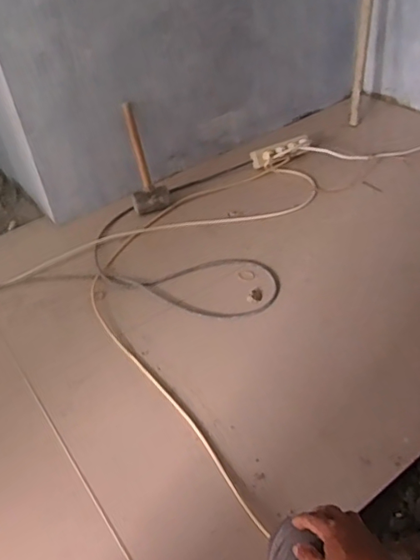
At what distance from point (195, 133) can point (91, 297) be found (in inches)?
26.53

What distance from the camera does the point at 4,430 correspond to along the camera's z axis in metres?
1.015

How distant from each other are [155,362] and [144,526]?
33.3 cm

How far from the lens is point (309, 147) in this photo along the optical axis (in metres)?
1.580

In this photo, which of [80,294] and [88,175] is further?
[88,175]

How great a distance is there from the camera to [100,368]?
3.562 feet

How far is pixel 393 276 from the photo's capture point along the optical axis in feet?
3.894

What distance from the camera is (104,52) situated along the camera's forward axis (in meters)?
1.315

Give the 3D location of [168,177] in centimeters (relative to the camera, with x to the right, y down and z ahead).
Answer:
(-13.0, -32.1, 161.8)

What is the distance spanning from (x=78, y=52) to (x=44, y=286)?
595mm

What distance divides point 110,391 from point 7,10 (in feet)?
2.895

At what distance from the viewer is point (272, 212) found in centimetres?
144.4

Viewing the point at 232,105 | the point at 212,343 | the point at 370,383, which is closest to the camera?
the point at 370,383

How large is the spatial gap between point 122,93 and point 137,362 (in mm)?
749

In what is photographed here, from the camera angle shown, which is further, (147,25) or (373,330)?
(147,25)

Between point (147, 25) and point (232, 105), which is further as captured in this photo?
point (232, 105)

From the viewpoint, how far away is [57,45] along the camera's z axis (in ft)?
4.129

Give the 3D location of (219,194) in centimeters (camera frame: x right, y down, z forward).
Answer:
(2.8, -24.9, 150.2)

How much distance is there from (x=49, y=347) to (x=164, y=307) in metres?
0.267

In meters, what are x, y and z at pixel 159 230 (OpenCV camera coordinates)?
(-0.141, -0.139, 1.448)

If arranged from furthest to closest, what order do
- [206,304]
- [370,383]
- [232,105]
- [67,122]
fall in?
1. [232,105]
2. [67,122]
3. [206,304]
4. [370,383]

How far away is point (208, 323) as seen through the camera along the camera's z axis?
1143 millimetres

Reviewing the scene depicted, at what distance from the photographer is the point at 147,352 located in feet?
3.644
